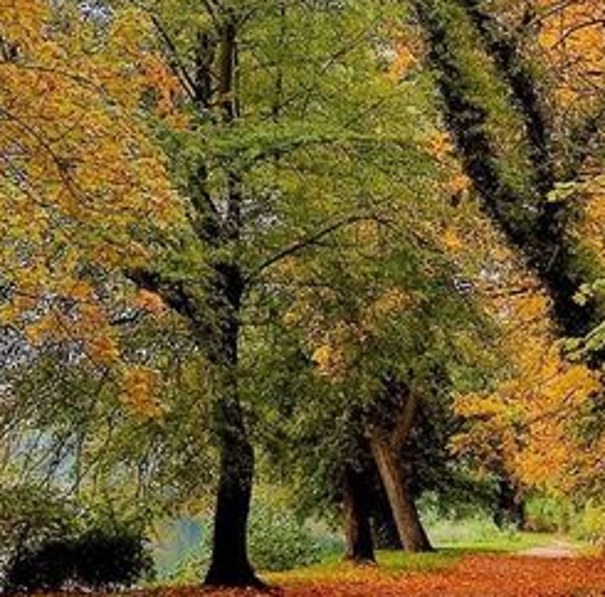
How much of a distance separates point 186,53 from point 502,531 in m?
35.2

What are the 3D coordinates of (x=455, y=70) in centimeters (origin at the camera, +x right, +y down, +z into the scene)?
(186, -277, 1332)

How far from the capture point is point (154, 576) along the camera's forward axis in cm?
1692

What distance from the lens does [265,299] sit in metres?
16.6

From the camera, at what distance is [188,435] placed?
49.2ft

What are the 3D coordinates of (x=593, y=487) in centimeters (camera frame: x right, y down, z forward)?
(527, 337, 2046)

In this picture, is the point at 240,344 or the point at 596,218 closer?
the point at 596,218

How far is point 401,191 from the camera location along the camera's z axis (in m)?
15.6

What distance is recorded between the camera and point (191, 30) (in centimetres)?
1537

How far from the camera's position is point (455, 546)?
3420 centimetres

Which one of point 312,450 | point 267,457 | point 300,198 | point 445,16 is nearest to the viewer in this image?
point 445,16

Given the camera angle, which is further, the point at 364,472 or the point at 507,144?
the point at 364,472

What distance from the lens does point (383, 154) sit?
15.4 metres

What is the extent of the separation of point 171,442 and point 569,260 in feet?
19.0

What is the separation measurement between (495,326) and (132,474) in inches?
255

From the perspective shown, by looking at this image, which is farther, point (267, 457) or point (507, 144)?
point (267, 457)

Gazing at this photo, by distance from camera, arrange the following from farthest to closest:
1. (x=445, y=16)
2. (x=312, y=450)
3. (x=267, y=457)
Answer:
1. (x=312, y=450)
2. (x=267, y=457)
3. (x=445, y=16)

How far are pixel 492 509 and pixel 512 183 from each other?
1923cm

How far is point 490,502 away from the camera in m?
30.0

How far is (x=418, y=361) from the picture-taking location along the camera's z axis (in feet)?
62.0

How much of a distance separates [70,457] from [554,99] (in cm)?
808

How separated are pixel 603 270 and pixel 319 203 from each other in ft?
13.2

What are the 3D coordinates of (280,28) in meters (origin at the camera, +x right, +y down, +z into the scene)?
(-0.31, -3.80, 15.42)
